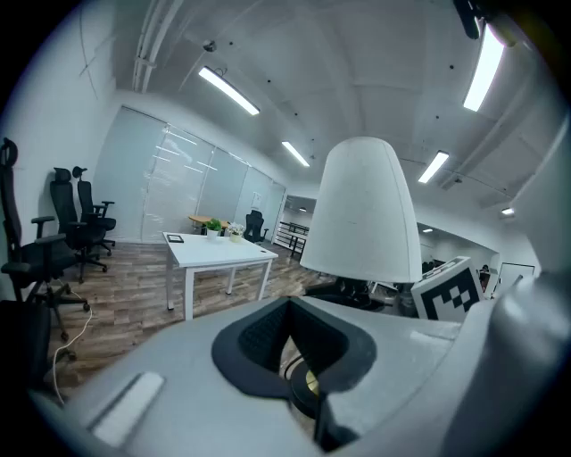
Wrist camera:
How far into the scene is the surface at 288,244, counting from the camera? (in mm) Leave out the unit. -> 5066
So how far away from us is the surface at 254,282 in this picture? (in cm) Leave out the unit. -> 203.9
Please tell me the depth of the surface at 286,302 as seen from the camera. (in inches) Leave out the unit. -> 3.8
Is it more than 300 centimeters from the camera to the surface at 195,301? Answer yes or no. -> No
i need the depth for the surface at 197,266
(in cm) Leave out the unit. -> 67.4
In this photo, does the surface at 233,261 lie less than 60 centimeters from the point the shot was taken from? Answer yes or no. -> No
